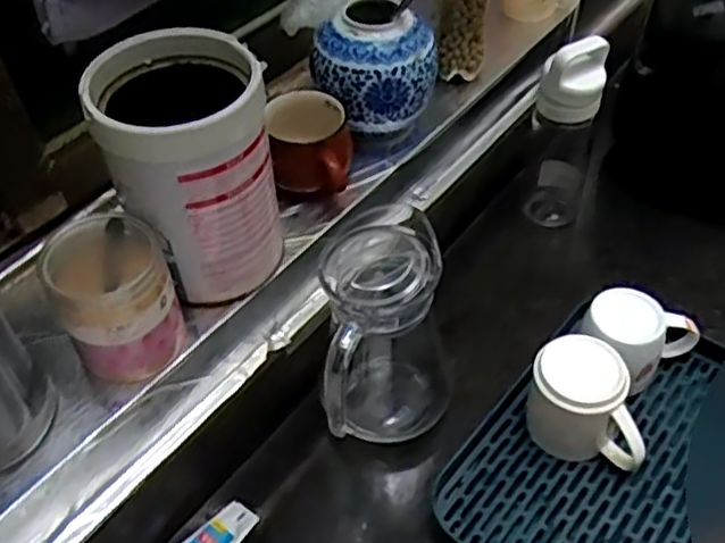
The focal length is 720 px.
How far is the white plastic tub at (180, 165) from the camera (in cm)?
57.9
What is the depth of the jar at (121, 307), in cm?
55.5
